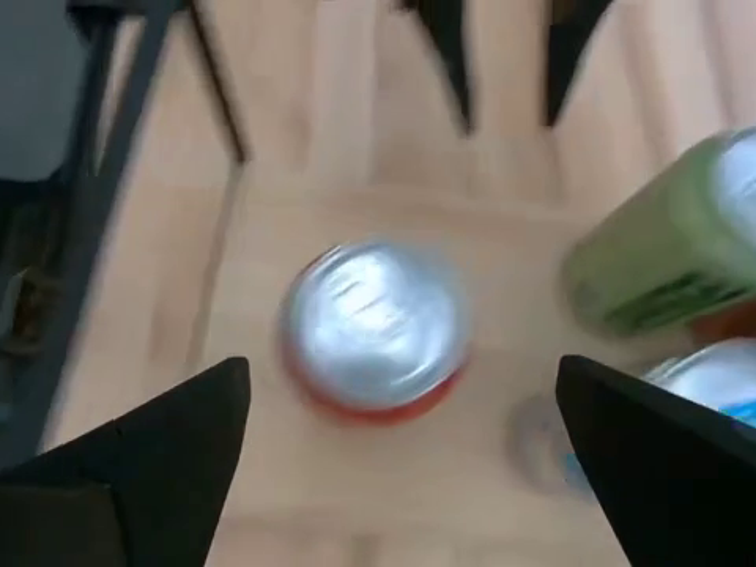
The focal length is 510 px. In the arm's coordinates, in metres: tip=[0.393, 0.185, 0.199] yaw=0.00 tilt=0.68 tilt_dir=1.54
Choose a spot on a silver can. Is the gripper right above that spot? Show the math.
Silver can: at (374, 314)
Going straight down, the gripper lands at: (389, 401)
Error right in the image ≈ -0.005 m
Error up in the image ≈ 0.028 m
Image right, in the arm's axes = (cos(yaw), sin(yaw)) = (cos(0.00), sin(0.00)) = (1.000, 0.000)
Image up, in the arm's axes = (-sin(yaw), cos(yaw)) = (0.000, 1.000)
Move = error right · image right + error up · image up = -0.005 · (1.000, 0.000) + 0.028 · (0.000, 1.000) = (-0.005, 0.028) m
New position = tip + move = (0.393, 0.185) + (-0.005, 0.028) = (0.388, 0.213) m
Length of the move = √((-0.005)² + 0.028²) = 0.028 m
Lined up (within 0.02 m)? 0.028 ≥ 0.02, so no
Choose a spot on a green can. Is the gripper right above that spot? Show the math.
Green can: at (731, 229)
Going straight down, the gripper lands at: (389, 401)
Error right in the image ≈ 0.130 m
Error up in the image ≈ 0.064 m
Image right, in the arm's axes = (cos(yaw), sin(yaw)) = (cos(0.00), sin(0.00)) = (1.000, 0.000)
Image up, in the arm's axes = (-sin(yaw), cos(yaw)) = (0.000, 1.000)
Move = error right · image right + error up · image up = 0.130 · (1.000, 0.000) + 0.064 · (0.000, 1.000) = (0.130, 0.064) m
New position = tip + move = (0.393, 0.185) + (0.130, 0.064) = (0.523, 0.249) m
Length of the move = √(0.130² + 0.064²) = 0.145 m
Lined up (within 0.02 m)? 0.145 ≥ 0.02, so no
